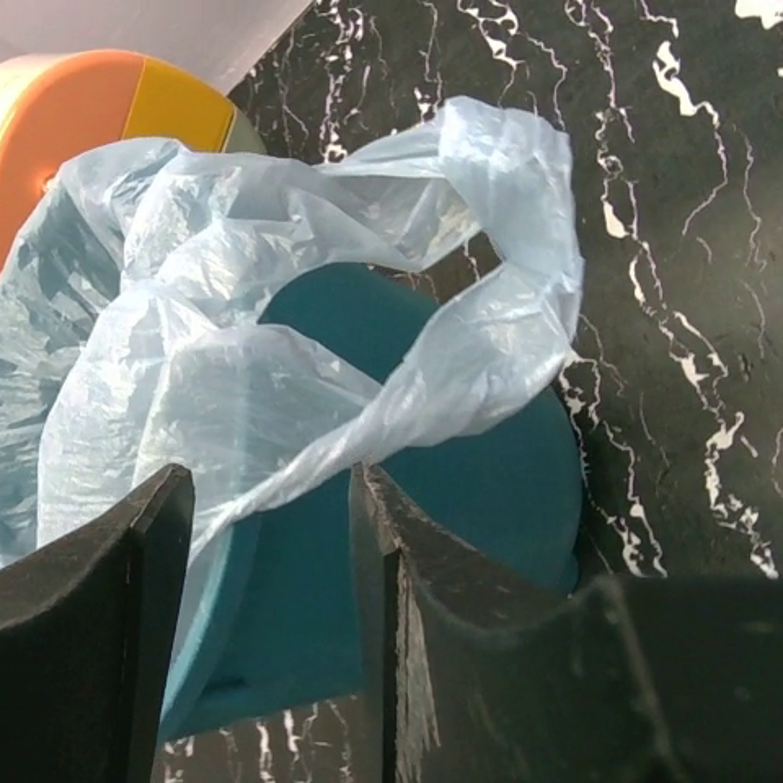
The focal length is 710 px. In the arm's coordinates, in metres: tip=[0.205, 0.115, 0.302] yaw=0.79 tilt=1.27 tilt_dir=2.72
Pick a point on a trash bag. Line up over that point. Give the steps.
Trash bag: pixel (126, 371)
Where the gripper would land: (735, 526)
Error right in the image ≈ -0.061 m
Error up in the image ≈ 0.038 m
Image right, in the arm's axes = (cos(yaw), sin(yaw)) = (cos(0.79), sin(0.79)) = (0.704, 0.710)
Image up, in the arm's axes = (-sin(yaw), cos(yaw)) = (-0.710, 0.704)
Move = error right × image right + error up × image up = -0.061 × (0.704, 0.710) + 0.038 × (-0.710, 0.704) = (-0.070, -0.017) m
Goal = tip + move = (0.205, 0.115) + (-0.070, -0.017) = (0.135, 0.098) m
Length of the move = √((-0.070)² + (-0.017)²) = 0.072 m
Lined up already (within 0.02 m)? 0.072 ≥ 0.02, so no
